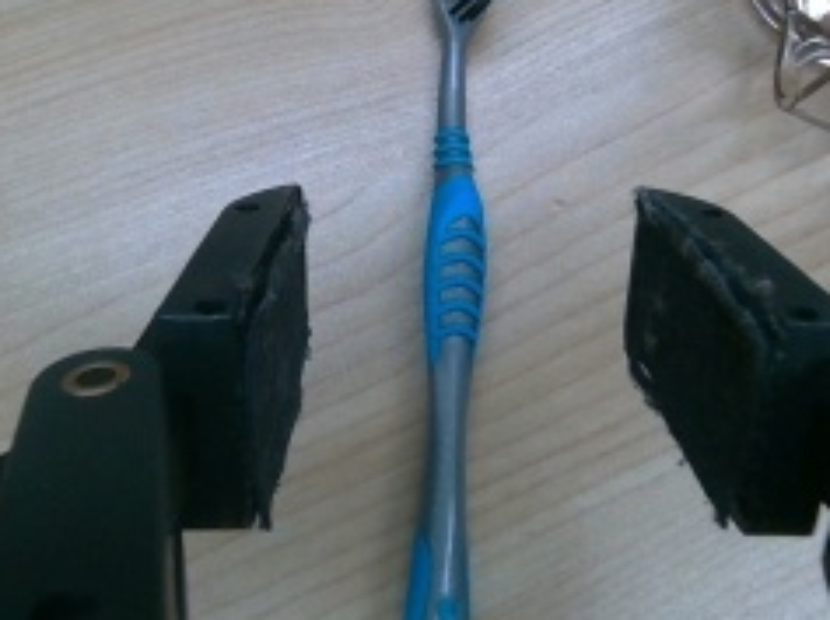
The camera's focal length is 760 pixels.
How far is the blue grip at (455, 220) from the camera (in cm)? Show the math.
Actual span ~ 4.5 cm
Edges: (455, 131), (455, 338)
Span in the image = 338 - 131 = 207 px
Depth = focal length * actual span / span in the image = 760 * 4.5 / 207 = 16.5 cm
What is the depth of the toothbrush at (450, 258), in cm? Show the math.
Actual span ~ 1.2 cm
Edges: (424, 257), (483, 261)
Span in the image = sqrt((483 - 424)**2 + (261 - 257)**2) = 59 px
Depth = focal length * actual span / span in the image = 760 * 1.2 / 59 = 15.5 cm
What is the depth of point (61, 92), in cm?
17.8
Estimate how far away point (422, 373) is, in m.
0.156
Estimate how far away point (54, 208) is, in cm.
17.0
